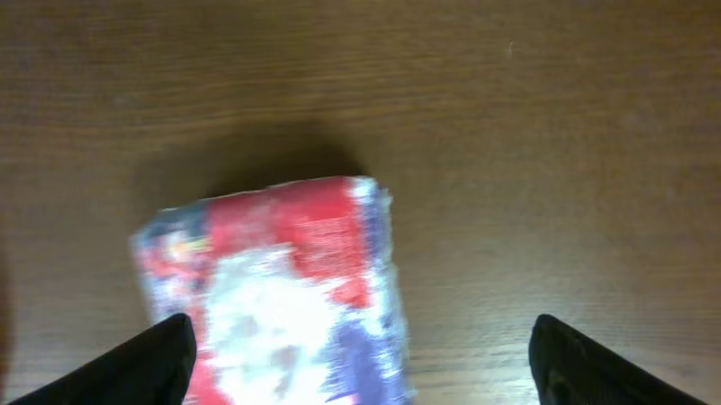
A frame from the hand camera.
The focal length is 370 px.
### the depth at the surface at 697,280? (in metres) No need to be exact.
The surface at 697,280 sits about 0.23m away.

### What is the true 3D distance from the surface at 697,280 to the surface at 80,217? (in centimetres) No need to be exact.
Straight line: 39cm.

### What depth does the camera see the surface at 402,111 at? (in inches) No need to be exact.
I'd estimate 9in.

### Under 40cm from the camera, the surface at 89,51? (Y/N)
Y

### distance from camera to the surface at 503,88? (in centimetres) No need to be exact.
It's roughly 22cm from the lens.

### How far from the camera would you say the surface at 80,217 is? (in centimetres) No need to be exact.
23cm, roughly.

